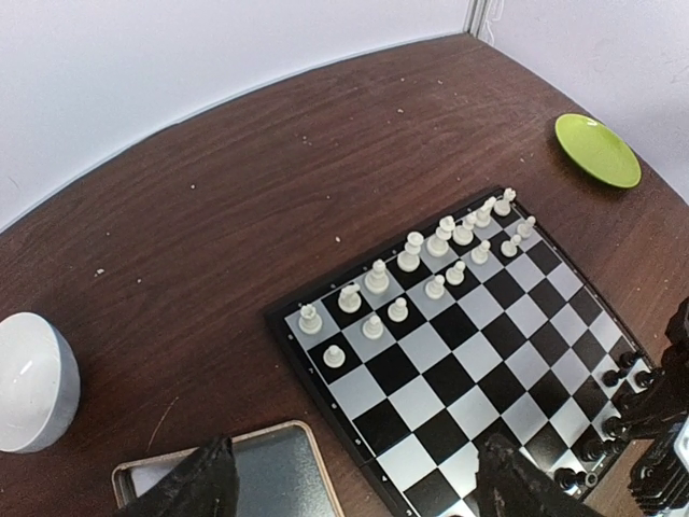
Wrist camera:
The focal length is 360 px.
Operator: what's the real distance the spot at <557, 210> to the spot at <280, 195>
Measure in cm. Return JSON.
Robot: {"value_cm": 31.5}
Operator: Can you tell how far the spot at <280, 195> is from the camera (cm)? Return JSON.
Robot: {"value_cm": 36.8}
Operator: How far away does the spot at <75, 339> sit from the point where this was shot (cm)? Return JSON.
Robot: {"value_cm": 27.7}
